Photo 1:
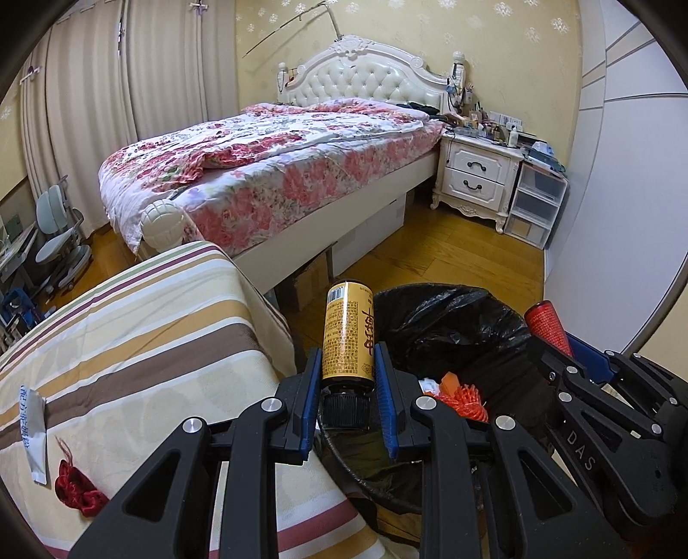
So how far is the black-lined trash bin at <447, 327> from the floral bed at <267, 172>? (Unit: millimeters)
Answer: ~545 mm
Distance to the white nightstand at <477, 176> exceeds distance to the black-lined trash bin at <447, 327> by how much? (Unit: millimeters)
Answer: ~1065 mm
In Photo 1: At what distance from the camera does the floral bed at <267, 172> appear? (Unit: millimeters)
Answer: ~590 mm
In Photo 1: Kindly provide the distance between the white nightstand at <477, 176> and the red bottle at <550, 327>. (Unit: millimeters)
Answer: ~1594 mm
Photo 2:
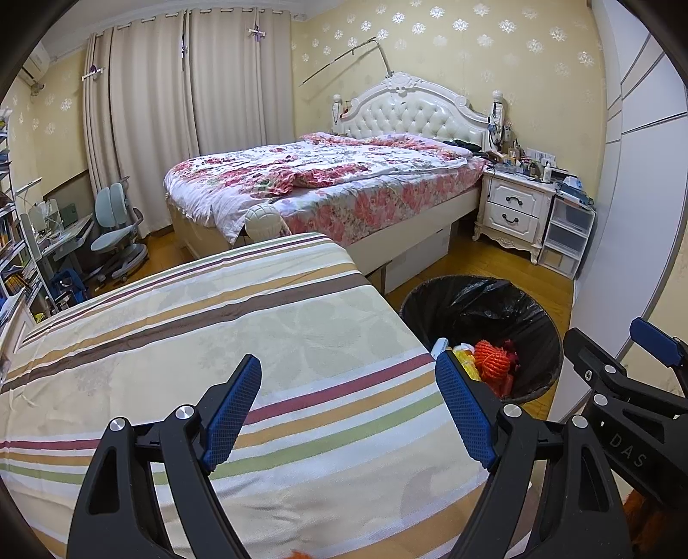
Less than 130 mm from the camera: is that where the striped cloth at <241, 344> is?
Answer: no
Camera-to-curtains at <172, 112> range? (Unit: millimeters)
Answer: ~1738 mm
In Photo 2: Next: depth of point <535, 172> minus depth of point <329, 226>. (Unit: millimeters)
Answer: ~637 mm
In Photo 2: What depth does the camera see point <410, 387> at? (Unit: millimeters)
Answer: ~205 mm
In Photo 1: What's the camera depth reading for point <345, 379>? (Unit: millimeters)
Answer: ~101 mm
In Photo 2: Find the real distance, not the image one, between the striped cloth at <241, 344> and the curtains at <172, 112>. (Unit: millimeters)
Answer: ~2869 mm
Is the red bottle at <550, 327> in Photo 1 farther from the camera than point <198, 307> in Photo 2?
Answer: no
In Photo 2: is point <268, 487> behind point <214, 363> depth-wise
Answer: no
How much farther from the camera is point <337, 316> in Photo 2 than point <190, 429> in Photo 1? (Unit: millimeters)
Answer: 220 mm
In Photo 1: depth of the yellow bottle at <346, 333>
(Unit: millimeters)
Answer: ~111 mm
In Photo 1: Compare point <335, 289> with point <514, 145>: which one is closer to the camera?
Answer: point <335, 289>
